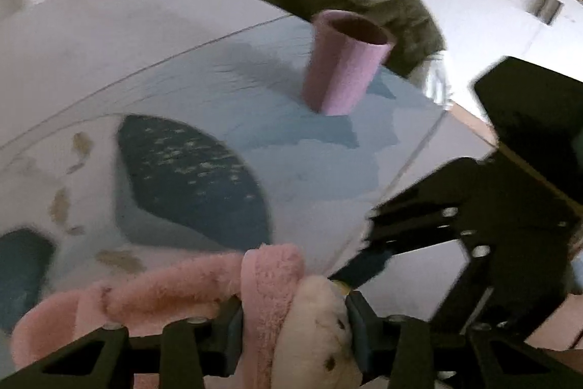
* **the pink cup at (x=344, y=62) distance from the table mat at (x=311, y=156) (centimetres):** 10.1
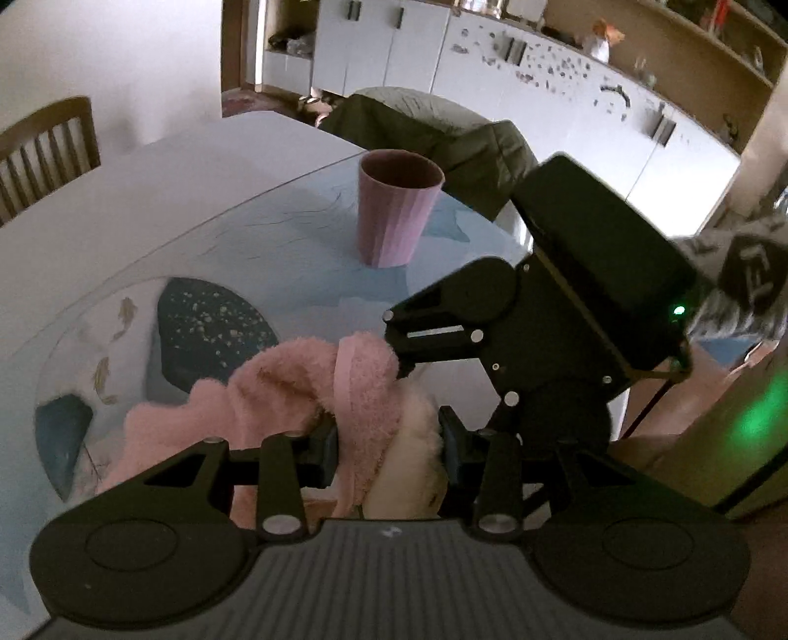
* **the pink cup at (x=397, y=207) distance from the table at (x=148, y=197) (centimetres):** 34.9
